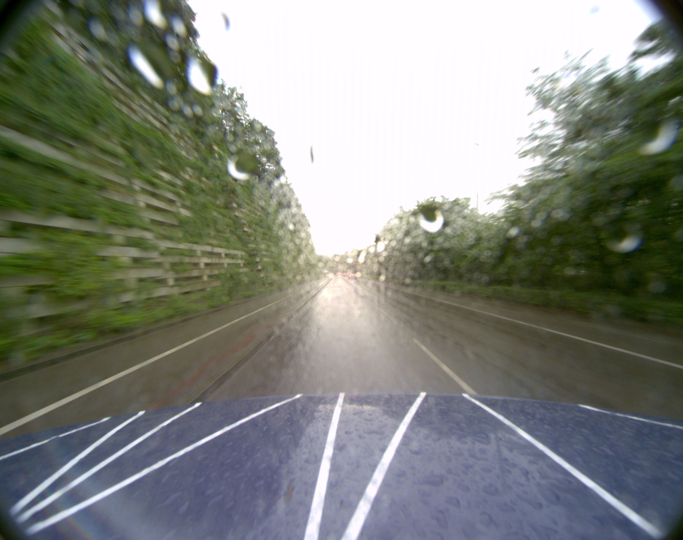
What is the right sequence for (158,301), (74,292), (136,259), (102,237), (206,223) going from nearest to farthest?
1. (74,292)
2. (102,237)
3. (136,259)
4. (158,301)
5. (206,223)

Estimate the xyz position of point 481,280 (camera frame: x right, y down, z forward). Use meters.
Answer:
(7.54, 0.46, 13.09)

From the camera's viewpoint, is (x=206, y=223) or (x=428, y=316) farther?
(x=206, y=223)

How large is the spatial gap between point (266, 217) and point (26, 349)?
23.2 meters

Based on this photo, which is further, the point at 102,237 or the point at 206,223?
the point at 206,223

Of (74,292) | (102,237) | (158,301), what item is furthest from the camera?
(158,301)

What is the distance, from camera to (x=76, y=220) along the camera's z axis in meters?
5.37

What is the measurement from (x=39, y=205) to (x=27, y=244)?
840mm

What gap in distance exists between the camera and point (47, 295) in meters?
4.73

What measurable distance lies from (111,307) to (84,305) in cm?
127

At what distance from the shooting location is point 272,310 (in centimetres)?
987

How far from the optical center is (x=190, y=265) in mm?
10639

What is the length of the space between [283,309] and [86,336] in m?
6.03

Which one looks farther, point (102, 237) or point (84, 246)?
point (102, 237)

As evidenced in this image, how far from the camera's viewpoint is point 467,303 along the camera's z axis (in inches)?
427

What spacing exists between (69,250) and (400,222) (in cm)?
2116

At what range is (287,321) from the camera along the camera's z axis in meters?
7.72

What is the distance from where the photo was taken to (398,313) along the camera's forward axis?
358 inches

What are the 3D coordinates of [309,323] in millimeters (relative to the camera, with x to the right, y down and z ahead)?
(-1111, 1663, 7939)

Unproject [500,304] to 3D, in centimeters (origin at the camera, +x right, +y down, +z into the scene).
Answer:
(624, 125, 951)

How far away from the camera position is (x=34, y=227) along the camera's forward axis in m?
4.75

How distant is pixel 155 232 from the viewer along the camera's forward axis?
306 inches

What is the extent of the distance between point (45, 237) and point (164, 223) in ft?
16.8
